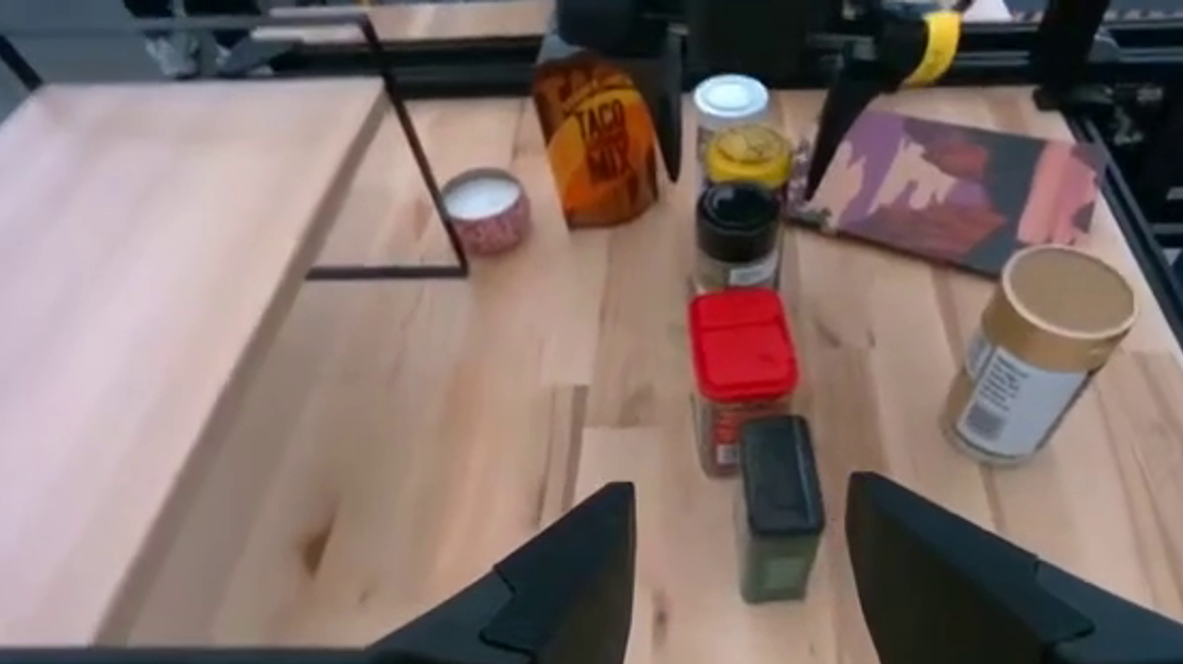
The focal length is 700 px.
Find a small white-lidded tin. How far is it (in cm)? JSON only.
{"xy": [485, 208], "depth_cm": 47.5}
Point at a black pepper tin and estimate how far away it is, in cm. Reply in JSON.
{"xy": [781, 504], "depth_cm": 28.4}
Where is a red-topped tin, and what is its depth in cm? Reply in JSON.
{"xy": [742, 375], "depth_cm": 32.3}
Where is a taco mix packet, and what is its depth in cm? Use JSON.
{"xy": [592, 140], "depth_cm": 46.1}
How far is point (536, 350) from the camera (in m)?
0.44
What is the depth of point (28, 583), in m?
0.21
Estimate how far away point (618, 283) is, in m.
0.48
